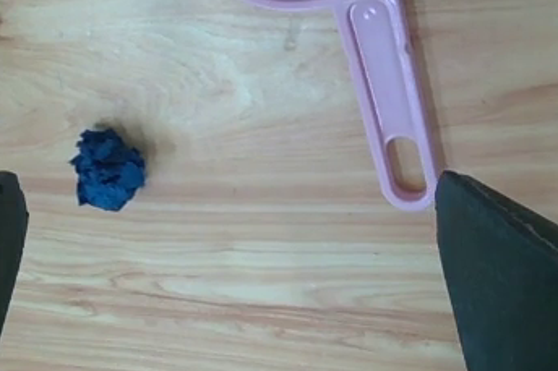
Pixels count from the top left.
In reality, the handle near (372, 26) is two centimetres wide.
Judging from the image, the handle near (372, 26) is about eight centimetres long.
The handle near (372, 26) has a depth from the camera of twenty-four centimetres.
